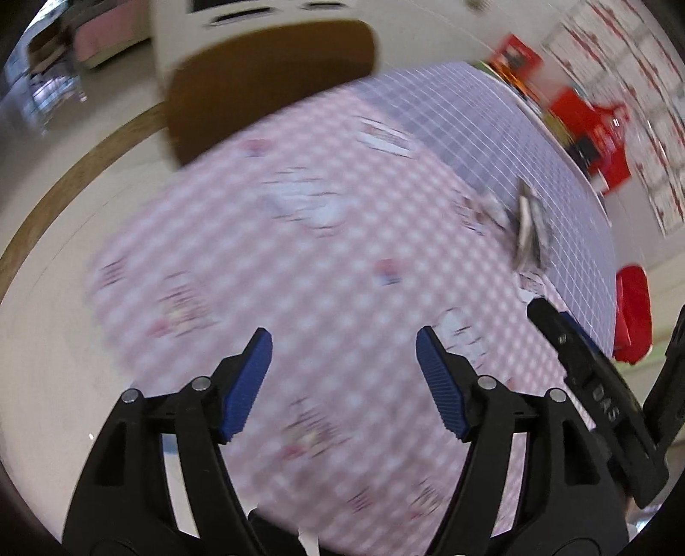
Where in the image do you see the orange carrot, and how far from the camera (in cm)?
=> No orange carrot in view, so I can't say.
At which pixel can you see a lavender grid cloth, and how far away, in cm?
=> x=492, y=127, 46.8 centimeters
